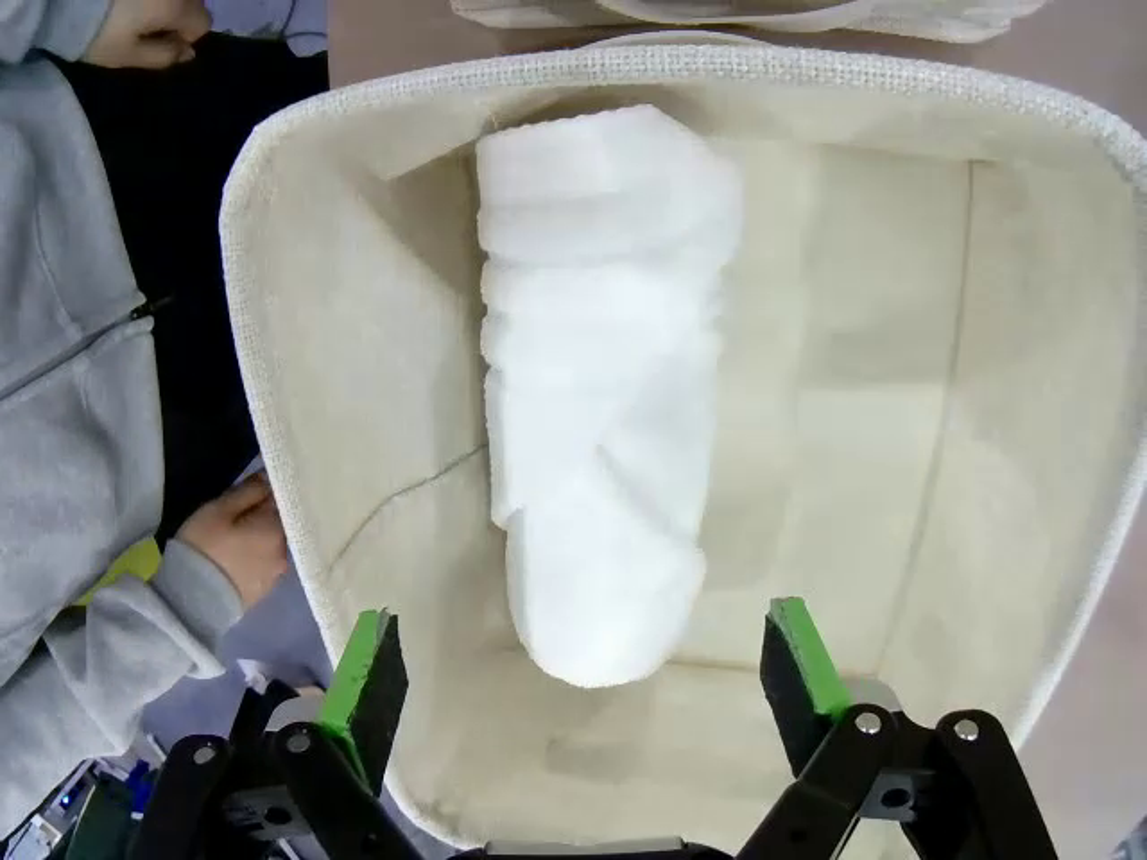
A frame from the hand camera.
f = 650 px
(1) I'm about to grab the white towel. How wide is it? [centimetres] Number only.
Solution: 7.6
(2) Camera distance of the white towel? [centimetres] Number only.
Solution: 19.7
